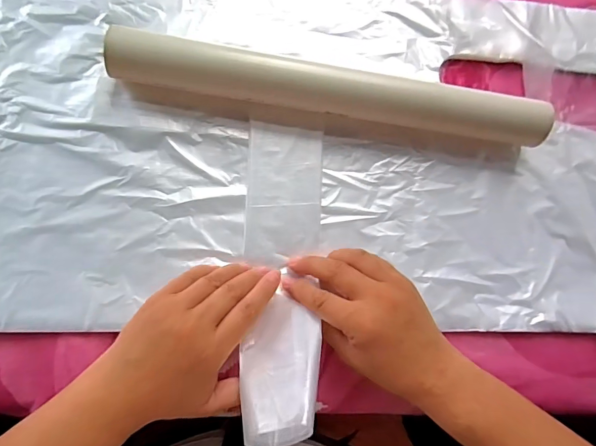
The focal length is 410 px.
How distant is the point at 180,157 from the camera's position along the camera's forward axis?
33.0 centimetres

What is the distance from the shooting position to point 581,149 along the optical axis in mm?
379

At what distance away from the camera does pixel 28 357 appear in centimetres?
29.9

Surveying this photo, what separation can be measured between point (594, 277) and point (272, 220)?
285mm

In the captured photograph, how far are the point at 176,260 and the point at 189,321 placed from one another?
6.9cm

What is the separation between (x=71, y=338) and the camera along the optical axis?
0.994 feet

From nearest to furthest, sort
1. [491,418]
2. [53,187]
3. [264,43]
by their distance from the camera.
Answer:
[491,418], [53,187], [264,43]

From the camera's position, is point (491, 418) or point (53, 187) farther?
point (53, 187)

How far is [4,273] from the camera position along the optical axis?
0.300 m

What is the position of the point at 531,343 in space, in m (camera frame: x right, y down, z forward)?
(0.199, 0.103, 0.358)

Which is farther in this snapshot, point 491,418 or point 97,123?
point 97,123

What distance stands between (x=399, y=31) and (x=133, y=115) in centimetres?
24.4

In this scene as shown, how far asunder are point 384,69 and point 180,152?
193mm

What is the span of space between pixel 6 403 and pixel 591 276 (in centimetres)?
48.9

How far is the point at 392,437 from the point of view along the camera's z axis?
0.407 meters

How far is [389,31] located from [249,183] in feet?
0.615

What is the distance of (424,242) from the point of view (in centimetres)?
35.1

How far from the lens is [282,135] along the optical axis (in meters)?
0.343

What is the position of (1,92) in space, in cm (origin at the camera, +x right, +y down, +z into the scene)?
(-23.7, -10.5, 31.2)

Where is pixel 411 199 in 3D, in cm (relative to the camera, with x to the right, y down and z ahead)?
(9.7, -2.1, 35.5)

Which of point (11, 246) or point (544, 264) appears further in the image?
point (544, 264)

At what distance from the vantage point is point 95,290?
0.307 metres

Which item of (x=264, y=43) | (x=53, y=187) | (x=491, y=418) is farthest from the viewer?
(x=264, y=43)
